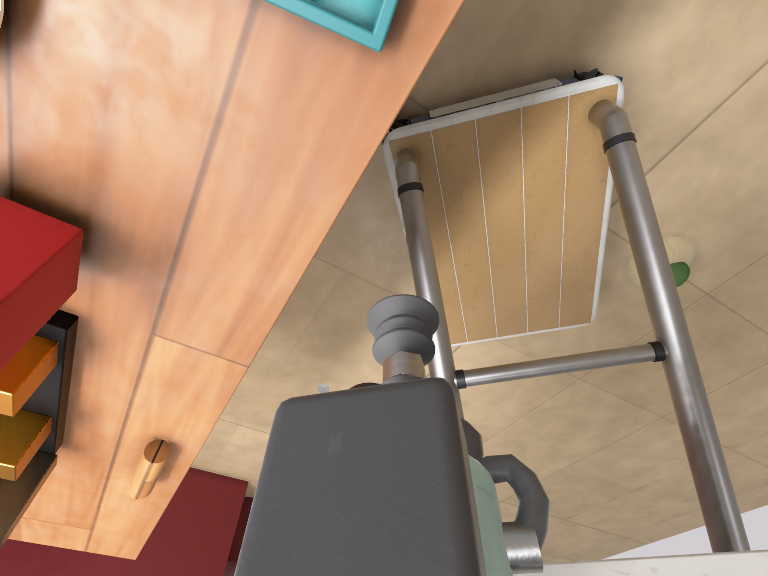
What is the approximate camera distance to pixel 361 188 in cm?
109.8

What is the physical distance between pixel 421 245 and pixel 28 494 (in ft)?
2.26

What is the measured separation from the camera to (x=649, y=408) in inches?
69.54

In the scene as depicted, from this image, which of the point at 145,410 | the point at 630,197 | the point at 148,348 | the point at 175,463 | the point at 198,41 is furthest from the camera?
the point at 630,197

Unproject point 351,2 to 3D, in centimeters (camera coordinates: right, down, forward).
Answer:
(-1.7, -15.4, 21.2)

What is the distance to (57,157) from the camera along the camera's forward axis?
10.91 inches

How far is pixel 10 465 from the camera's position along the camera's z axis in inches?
16.10

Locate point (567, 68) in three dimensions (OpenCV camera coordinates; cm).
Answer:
(42.1, -50.3, 90.1)

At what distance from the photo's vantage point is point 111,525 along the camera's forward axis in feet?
2.39

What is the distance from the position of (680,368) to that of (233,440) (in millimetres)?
1936

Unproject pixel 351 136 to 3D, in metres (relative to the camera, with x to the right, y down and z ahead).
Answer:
(-0.022, -0.102, 0.265)

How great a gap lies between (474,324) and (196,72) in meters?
1.10

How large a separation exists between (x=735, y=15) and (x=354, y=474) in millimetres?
1237

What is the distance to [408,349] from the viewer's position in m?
0.12

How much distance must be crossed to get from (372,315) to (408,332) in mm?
17

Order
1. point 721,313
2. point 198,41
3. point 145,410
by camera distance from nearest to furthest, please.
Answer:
point 198,41 → point 145,410 → point 721,313

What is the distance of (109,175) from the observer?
285 mm

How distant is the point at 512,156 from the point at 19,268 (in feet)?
2.87

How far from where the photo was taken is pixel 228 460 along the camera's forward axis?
2129 mm

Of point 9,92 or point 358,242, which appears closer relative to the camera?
point 9,92

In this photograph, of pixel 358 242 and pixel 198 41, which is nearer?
pixel 198 41

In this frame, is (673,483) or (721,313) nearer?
(721,313)

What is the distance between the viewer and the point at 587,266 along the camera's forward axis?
108.7 centimetres
